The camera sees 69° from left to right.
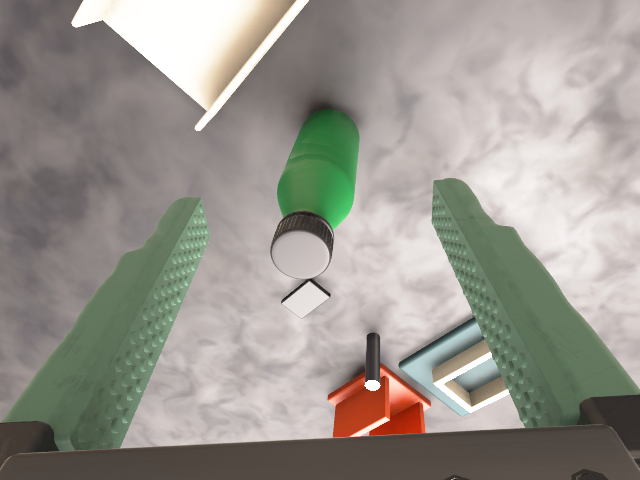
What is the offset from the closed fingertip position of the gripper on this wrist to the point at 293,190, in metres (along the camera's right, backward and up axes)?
(-0.012, -0.051, 0.012)

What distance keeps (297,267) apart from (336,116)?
12.7 centimetres

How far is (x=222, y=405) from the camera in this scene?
18.78 inches

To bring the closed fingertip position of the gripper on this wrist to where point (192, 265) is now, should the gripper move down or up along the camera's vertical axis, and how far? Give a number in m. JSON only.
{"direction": "down", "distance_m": 0.019}

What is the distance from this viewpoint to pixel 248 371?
1.460ft

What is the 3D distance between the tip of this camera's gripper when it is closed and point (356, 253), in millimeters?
195

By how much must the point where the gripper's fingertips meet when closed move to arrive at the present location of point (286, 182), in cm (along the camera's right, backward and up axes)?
(-1.6, -5.9, 1.7)

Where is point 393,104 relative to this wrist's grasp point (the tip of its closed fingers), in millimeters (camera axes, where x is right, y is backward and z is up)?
(47, -127, 75)

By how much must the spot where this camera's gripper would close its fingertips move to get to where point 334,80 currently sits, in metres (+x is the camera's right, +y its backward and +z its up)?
(0.010, -0.123, 0.089)

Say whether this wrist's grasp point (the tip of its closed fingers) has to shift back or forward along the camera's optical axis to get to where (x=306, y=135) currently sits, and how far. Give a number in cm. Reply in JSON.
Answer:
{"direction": "forward", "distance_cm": 9.6}

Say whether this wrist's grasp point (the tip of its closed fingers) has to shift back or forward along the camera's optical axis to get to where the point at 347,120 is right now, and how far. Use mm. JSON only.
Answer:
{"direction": "forward", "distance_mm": 123}

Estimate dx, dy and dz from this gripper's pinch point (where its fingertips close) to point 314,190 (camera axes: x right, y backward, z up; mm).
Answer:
(-2, -48, 12)

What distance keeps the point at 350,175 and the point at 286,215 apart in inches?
2.05

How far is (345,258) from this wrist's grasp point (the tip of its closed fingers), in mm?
197

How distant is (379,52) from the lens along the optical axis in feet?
0.92

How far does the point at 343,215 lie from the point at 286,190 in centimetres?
3.0

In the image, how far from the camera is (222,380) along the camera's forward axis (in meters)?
0.46

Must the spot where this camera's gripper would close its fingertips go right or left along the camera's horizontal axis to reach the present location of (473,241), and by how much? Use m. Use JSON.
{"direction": "right", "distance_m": 0.041}

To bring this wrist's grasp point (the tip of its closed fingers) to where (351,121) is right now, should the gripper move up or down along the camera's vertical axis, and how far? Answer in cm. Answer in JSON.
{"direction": "up", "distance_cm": 6.4}

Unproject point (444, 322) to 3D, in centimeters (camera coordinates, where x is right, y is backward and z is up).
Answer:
(10.3, -38.7, -6.8)
